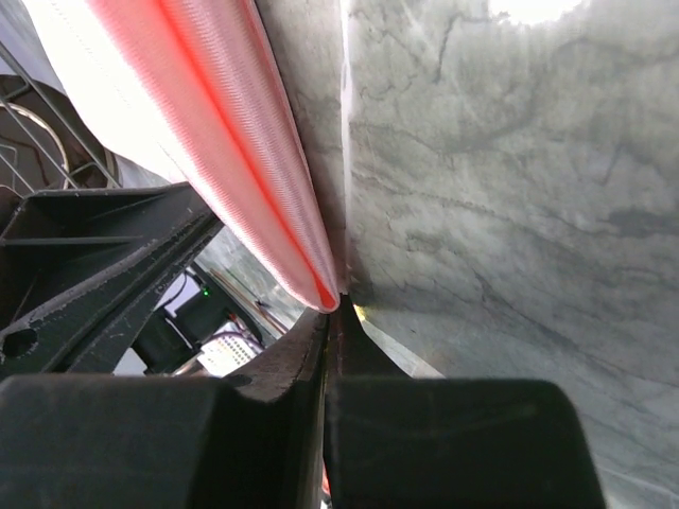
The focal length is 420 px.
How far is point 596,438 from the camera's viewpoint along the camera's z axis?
82mm

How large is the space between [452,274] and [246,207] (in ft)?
0.156

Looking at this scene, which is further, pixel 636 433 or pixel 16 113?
pixel 16 113

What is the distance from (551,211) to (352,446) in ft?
0.132

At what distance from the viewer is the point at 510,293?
2.83 inches

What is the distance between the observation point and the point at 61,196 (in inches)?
6.19

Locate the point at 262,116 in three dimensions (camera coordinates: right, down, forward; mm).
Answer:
(-17, -27, 82)

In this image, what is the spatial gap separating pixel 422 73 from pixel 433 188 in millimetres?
20

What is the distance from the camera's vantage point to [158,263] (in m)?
0.144

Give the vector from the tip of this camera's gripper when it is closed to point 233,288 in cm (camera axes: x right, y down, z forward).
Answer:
(-11.8, 2.1, 30.3)

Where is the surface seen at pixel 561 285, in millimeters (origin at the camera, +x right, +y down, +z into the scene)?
(32, 5, 61)

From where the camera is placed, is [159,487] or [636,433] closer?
[159,487]

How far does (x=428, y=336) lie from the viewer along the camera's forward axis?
0.115 meters

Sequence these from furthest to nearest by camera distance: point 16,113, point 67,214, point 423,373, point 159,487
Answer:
point 16,113 → point 67,214 → point 423,373 → point 159,487

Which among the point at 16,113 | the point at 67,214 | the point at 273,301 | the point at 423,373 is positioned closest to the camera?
the point at 423,373

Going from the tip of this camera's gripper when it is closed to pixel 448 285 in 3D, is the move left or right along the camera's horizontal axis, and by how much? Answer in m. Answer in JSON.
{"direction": "right", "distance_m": 0.026}

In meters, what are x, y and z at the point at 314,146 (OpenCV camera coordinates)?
(-0.007, -0.023, 0.092)

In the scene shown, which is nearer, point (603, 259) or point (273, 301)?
point (603, 259)

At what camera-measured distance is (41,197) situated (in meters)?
0.157

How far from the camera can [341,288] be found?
14.6 centimetres

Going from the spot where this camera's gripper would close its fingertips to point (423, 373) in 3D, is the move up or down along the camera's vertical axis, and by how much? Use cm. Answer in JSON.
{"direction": "down", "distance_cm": 2.2}

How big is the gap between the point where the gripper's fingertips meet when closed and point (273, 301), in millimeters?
154

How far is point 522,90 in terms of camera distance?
0.150 feet

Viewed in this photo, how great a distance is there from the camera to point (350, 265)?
0.124 metres

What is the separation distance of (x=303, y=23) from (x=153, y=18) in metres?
0.025

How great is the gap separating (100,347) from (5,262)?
4.4cm

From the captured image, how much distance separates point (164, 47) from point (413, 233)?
56mm
